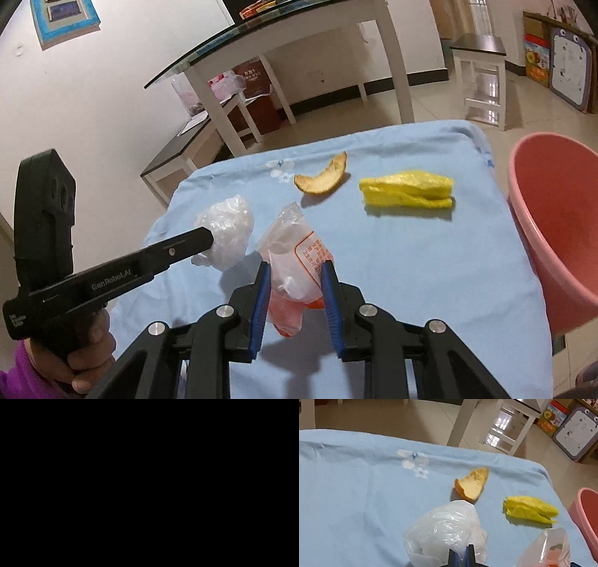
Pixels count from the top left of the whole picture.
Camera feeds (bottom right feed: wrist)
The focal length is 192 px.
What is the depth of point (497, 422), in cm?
183.8
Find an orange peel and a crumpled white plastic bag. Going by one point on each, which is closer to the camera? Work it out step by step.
Orange peel: pixel (472, 483), depth ≈ 28.0 cm
Crumpled white plastic bag: pixel (443, 532), depth ≈ 13.3 cm
Comparison: 13.3 < 28.0
Closer to the camera: crumpled white plastic bag
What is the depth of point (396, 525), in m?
0.201
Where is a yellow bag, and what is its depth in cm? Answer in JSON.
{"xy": [530, 510], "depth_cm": 26.4}
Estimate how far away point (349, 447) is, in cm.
23.3
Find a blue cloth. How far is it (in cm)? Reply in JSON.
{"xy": [314, 515], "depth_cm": 16.4}
